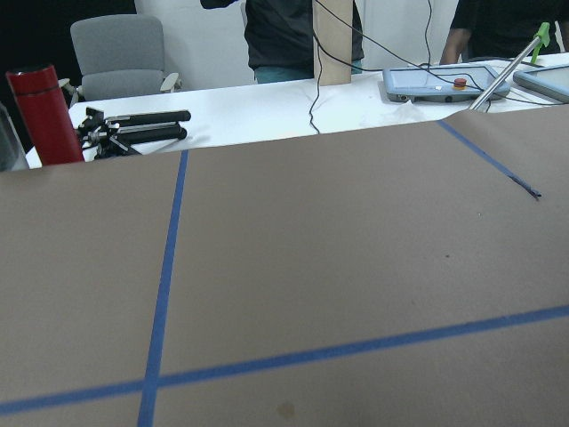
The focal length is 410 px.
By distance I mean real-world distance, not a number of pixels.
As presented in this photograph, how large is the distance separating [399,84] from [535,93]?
336 millimetres

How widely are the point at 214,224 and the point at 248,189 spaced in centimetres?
8.1

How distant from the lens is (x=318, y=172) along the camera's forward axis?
540 mm

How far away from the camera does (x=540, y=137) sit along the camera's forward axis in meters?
0.584

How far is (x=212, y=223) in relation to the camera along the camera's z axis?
0.458 m

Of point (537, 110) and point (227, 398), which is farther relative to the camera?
point (537, 110)

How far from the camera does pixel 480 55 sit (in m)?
1.786

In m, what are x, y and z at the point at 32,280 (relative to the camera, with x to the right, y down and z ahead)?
(-0.243, 0.062, 0.397)

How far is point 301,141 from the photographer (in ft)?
2.051

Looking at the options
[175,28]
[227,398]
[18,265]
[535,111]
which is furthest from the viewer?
[175,28]

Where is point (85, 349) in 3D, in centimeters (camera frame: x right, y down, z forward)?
(-15.6, 10.4, 32.2)

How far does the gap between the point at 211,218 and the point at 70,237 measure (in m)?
0.155

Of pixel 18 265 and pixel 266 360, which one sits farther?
pixel 18 265

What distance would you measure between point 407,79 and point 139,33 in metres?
1.406

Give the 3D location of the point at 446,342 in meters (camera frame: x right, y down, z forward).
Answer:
(0.119, 0.093, 0.305)

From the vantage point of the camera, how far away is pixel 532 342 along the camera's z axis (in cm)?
29.8

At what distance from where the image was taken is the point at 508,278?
1.165ft

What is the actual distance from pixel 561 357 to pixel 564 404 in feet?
0.127

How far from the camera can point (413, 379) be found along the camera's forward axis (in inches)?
11.07

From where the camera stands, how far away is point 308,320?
0.331m

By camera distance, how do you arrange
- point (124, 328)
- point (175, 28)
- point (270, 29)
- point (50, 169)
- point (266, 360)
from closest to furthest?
point (266, 360)
point (124, 328)
point (50, 169)
point (270, 29)
point (175, 28)

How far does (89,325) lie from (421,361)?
0.265 meters

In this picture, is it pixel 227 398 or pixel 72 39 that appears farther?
pixel 72 39
